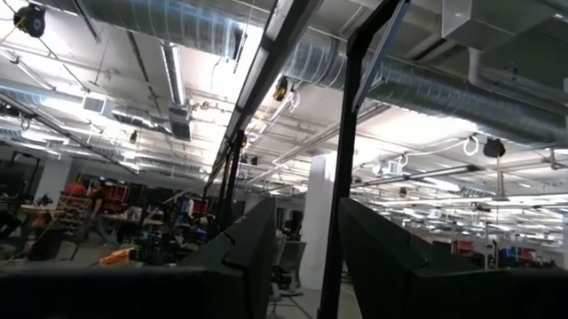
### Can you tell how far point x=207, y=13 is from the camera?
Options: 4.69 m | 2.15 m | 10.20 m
2.15 m

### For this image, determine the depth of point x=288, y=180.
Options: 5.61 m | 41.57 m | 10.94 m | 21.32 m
5.61 m

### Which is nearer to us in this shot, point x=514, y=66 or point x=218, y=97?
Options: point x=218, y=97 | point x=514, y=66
point x=514, y=66

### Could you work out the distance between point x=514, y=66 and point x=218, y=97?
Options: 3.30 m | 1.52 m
3.30 m

